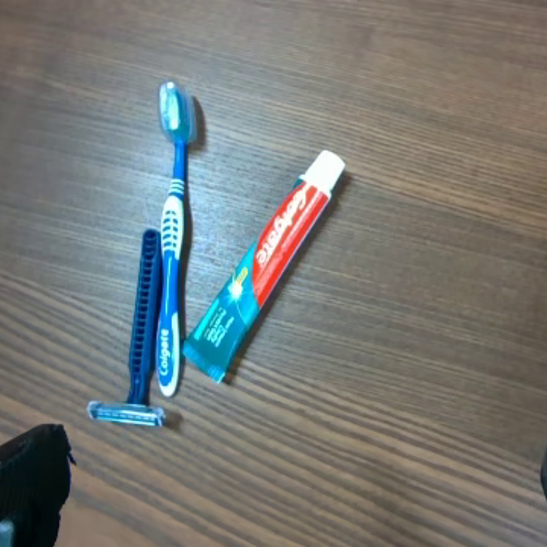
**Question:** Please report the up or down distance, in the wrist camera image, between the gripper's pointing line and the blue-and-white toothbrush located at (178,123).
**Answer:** 2.3 cm up.

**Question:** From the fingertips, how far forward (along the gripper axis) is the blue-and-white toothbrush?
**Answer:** Approx. 23.6 cm.

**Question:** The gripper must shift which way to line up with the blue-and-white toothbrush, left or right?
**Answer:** Left.

